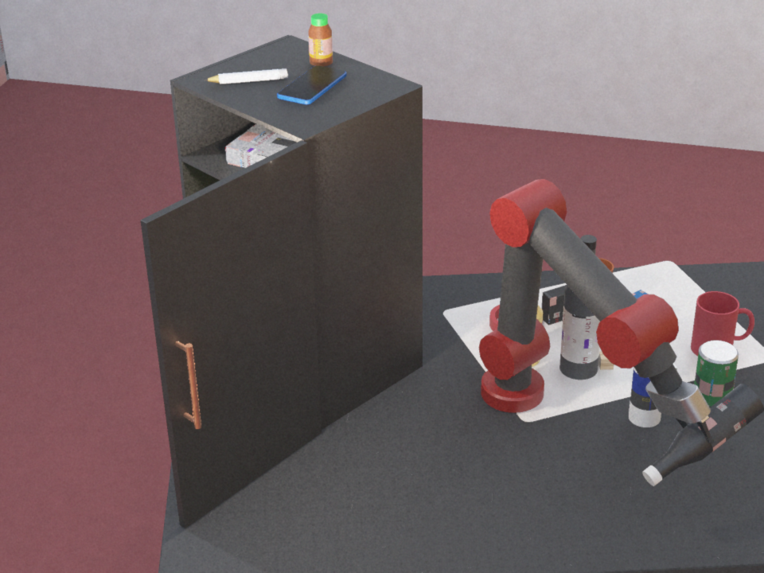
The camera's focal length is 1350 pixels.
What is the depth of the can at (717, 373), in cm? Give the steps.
Real size ~ 7.3 cm
Endpoints: (695, 371), (735, 376)
Size in pixels = sqrt((735 - 695)**2 + (376 - 371)**2) = 40 px
Distance from the camera = focal length * real size / size in pixels = 1350 * 7.3 / 40 = 246.4 cm
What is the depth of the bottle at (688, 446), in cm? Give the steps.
Real size ~ 23.6 cm
Endpoints: (647, 479), (755, 394)
Size in pixels = sqrt((755 - 647)**2 + (479 - 394)**2) = 137 px
Distance from the camera = focal length * real size / size in pixels = 1350 * 23.6 / 137 = 232.6 cm
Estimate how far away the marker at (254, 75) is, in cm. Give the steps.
Real size ~ 14.5 cm
Endpoints: (204, 80), (286, 73)
Size in pixels = sqrt((286 - 204)**2 + (80 - 73)**2) = 82 px
Distance from the camera = focal length * real size / size in pixels = 1350 * 14.5 / 82 = 238.7 cm
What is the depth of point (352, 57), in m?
5.249
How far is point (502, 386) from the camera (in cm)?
259.1
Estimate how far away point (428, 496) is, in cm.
239.2
